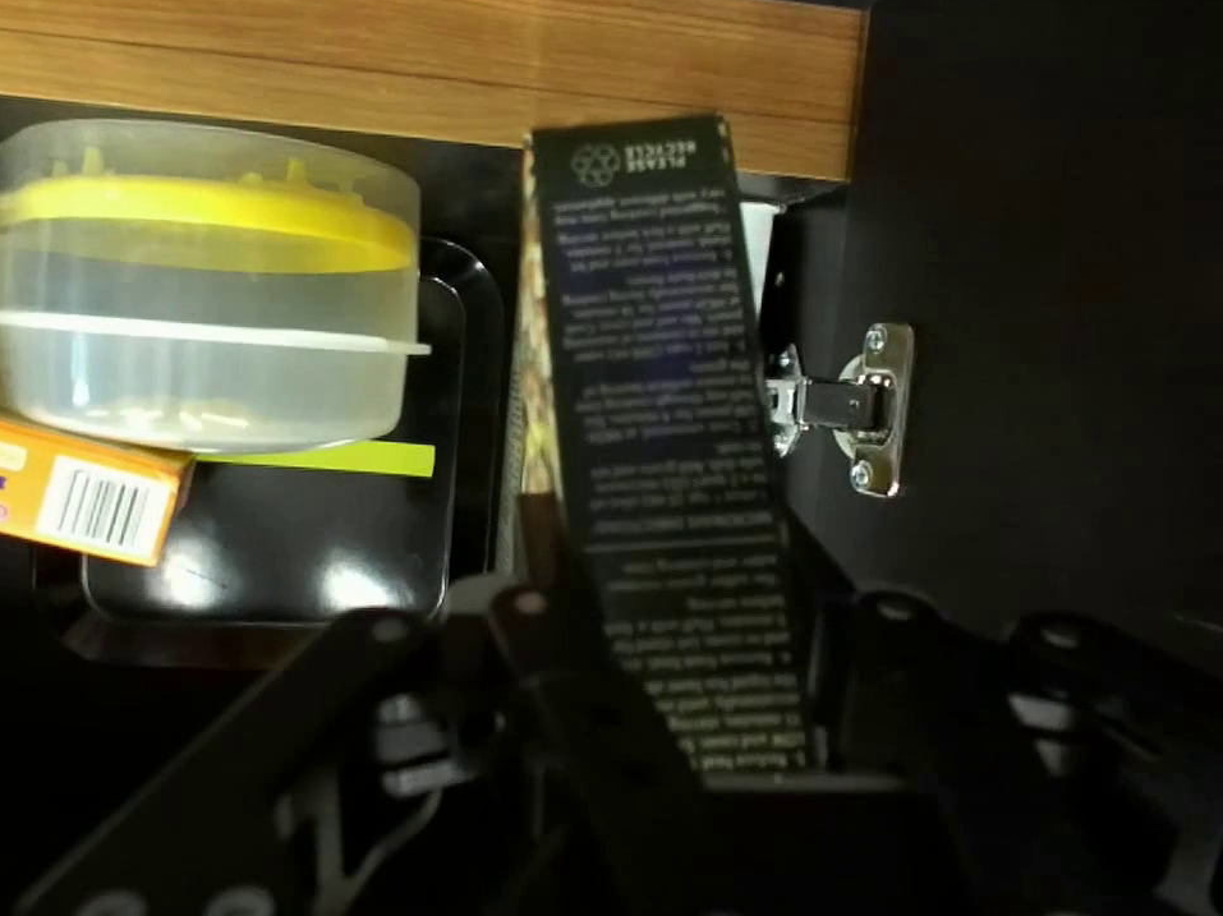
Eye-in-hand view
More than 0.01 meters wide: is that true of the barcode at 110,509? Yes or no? yes
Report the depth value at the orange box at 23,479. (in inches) 13.3 inches from the camera.
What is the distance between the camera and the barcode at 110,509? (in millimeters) About 348 millimeters from the camera.
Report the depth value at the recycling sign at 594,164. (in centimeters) Its depth is about 15.2 centimeters.
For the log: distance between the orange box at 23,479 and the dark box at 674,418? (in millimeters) approx 279 millimeters
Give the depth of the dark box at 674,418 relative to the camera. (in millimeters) Approximately 141 millimeters.
